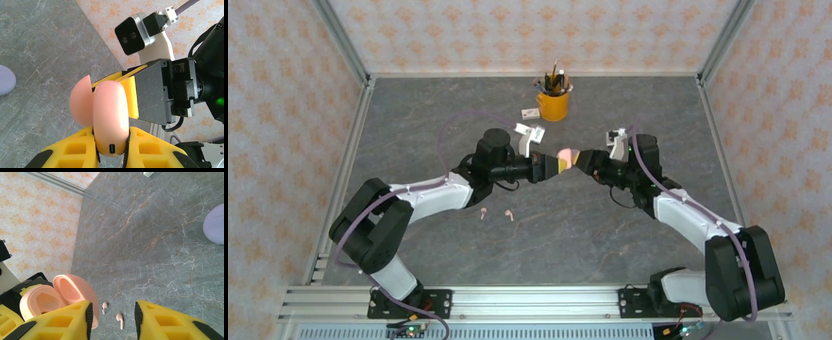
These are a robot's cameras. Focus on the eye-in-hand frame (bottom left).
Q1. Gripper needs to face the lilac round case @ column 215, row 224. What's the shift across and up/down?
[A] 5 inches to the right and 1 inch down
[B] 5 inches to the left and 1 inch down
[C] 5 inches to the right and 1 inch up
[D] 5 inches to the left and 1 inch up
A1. [C]

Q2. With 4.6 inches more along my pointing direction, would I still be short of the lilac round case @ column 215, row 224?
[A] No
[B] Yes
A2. [A]

